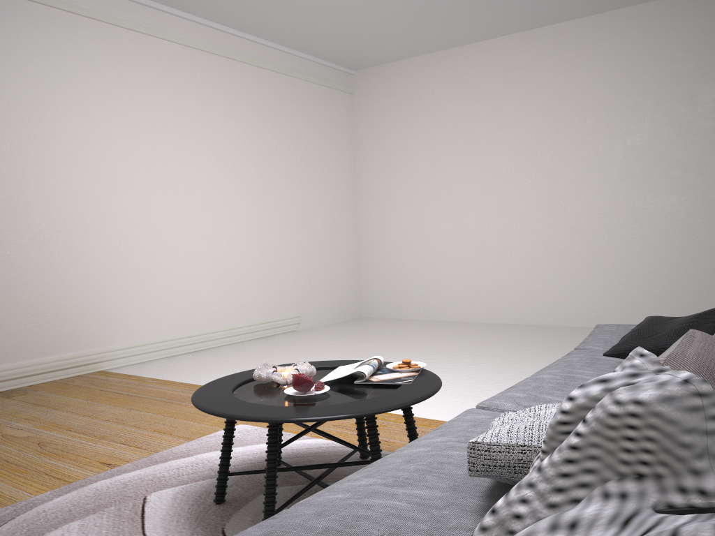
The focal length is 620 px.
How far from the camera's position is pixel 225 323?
6.25 m

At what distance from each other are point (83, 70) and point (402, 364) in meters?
4.06

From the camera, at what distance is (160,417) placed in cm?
364

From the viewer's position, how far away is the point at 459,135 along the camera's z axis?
7243 mm

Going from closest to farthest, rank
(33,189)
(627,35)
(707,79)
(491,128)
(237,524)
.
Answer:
(237,524) < (33,189) < (707,79) < (627,35) < (491,128)

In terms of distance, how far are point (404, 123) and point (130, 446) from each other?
18.0 ft

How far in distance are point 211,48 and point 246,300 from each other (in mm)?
2549

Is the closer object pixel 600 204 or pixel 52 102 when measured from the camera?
pixel 52 102

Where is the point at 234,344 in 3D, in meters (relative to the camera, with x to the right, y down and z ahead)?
(-1.51, 0.77, 6.32)

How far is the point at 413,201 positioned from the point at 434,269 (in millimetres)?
888

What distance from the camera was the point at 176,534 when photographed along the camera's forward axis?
6.90ft

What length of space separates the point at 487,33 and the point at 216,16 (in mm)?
2875

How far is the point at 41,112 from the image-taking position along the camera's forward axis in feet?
15.6

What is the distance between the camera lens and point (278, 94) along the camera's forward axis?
6.92 m

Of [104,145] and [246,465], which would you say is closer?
[246,465]

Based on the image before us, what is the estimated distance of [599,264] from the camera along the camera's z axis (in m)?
6.43

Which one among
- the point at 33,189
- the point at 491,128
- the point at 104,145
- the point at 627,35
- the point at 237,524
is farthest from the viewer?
the point at 491,128

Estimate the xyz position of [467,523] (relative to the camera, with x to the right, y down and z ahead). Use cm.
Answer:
(16, 47, 113)

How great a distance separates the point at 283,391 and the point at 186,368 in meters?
3.13

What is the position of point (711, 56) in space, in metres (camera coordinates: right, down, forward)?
(3.06, -1.97, 5.75)

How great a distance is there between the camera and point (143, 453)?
2.99 metres

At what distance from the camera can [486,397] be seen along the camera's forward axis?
12.6 ft

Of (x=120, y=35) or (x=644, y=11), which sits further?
(x=644, y=11)
